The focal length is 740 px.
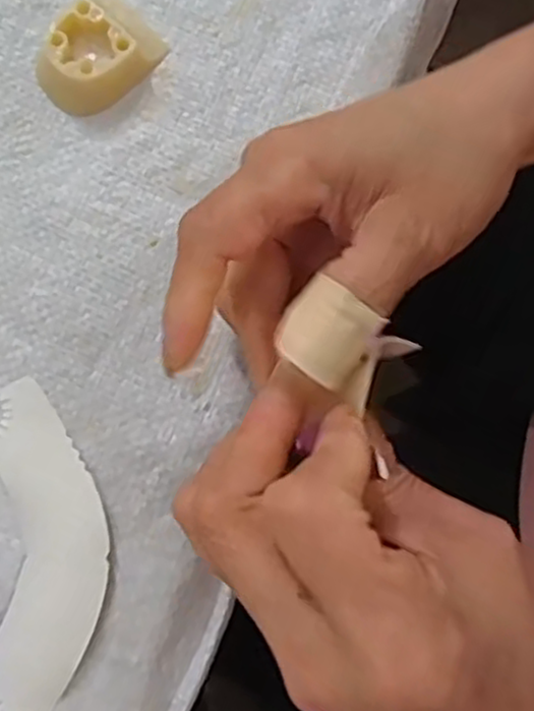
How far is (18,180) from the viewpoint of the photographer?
0.271 meters

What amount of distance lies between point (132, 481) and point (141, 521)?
0.014 m

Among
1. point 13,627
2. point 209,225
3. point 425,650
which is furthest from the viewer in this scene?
point 13,627

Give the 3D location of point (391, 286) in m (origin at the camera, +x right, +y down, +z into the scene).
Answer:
(0.033, -0.019, 0.200)

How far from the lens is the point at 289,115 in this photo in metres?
0.279

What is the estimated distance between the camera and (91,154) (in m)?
0.273

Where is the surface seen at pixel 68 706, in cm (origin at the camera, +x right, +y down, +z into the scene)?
(-6.7, 11.6, 25.8)

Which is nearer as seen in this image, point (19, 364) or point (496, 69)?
point (496, 69)

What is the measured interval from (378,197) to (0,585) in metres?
0.183

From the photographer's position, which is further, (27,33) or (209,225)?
(27,33)

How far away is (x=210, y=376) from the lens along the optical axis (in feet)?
0.885

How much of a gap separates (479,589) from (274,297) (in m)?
0.096

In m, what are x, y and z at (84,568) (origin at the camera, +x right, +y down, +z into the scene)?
(-0.063, 0.072, 0.259)

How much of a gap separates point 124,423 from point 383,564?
0.123 m

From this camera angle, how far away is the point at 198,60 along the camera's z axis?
0.277 meters

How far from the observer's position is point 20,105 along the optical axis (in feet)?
0.892

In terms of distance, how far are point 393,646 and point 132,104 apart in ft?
0.677

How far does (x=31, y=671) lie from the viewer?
25.4 centimetres

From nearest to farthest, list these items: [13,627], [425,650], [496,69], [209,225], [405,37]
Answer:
[425,650], [209,225], [496,69], [13,627], [405,37]

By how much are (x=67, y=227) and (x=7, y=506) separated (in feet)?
0.337

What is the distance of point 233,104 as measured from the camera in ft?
0.908

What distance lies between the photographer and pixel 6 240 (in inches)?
10.60

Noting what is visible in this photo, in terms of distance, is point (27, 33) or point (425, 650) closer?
point (425, 650)
